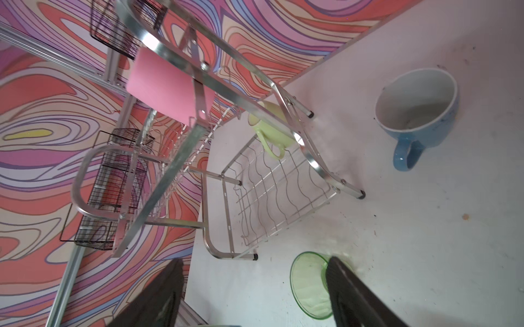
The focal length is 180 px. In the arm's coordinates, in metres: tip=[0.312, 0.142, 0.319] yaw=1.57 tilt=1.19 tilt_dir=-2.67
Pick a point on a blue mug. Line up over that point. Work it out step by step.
Blue mug: at (417, 103)
Spot straight below the gripper: (400, 268)
Gap right in the image ~ 0.101 m
Gap up in the image ~ 0.205 m
Image right, in the arm's axes = (cos(yaw), sin(yaw)) = (cos(1.57), sin(1.57)) = (0.001, 1.000)
Image up, in the arm's axes = (-sin(yaw), cos(yaw)) = (-1.000, 0.001)
Move = gap right * image right + gap up * image up = 0.101 * (0.001, 1.000) + 0.205 * (-1.000, 0.001) = (-0.205, 0.101) m
Target = tip + move = (0.312, 0.142) + (-0.205, 0.101) = (0.107, 0.243) m
Distance to move = sqrt((-0.205)**2 + 0.101**2) = 0.229 m
Lined up before moving (within 0.02 m)? 0.229 >= 0.02, so no
